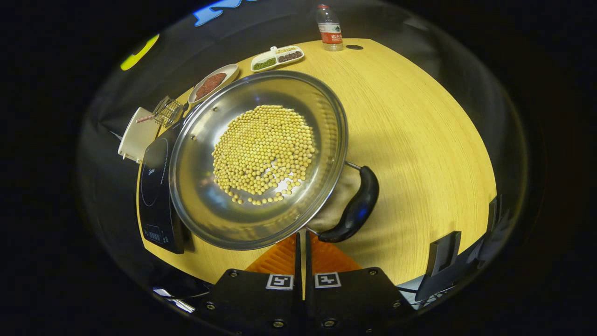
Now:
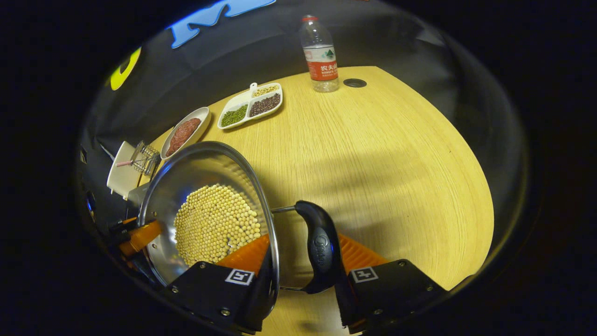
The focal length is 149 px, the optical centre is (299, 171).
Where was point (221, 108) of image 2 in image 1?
[247, 63]
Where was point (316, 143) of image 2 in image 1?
[335, 73]
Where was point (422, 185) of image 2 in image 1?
[405, 94]
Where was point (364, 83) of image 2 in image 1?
[362, 47]
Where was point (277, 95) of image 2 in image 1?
[298, 51]
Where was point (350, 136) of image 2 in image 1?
[355, 71]
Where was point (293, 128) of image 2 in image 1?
[317, 67]
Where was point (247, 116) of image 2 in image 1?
[278, 62]
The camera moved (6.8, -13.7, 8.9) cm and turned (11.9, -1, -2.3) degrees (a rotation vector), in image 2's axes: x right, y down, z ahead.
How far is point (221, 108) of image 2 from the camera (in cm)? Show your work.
Match in image 1: (247, 63)
Lens distortion: too large to triangulate
Depth by eye: about 37.3 cm
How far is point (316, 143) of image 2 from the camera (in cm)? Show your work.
Match in image 1: (335, 73)
Lens distortion: too large to triangulate
Depth by eye: about 20.6 cm
